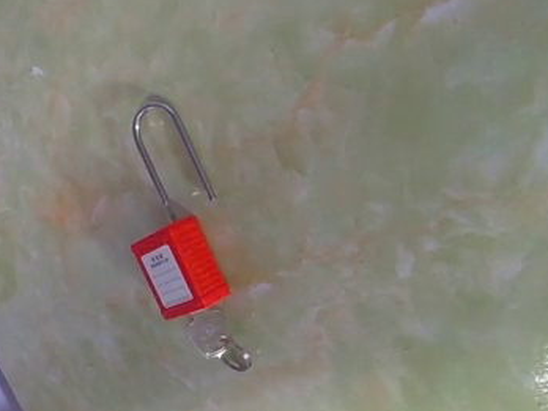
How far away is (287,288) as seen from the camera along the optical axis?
0.947ft

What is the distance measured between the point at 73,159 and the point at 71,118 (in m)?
0.026

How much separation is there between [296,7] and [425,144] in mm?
71

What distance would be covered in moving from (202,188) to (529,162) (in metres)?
0.153

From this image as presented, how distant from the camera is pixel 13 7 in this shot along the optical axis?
13.91 inches

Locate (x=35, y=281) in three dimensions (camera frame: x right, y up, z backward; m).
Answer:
(-0.183, -0.058, -0.455)

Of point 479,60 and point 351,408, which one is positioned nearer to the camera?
point 479,60

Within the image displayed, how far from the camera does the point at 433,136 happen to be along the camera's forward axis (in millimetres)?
220

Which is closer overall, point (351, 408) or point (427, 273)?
point (427, 273)

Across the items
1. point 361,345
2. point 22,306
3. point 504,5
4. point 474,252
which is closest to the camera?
point 504,5

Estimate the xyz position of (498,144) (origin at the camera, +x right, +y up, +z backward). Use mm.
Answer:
(72, 19, -207)

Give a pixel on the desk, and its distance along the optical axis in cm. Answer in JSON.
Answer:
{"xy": [471, 117], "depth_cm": 21.0}

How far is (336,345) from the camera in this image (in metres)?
0.280

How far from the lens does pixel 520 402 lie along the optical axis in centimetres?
23.1

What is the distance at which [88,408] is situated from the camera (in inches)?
18.62

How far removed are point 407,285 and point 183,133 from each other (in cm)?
12.7

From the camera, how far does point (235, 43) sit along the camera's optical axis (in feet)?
0.857

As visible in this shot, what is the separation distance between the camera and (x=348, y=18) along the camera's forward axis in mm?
226
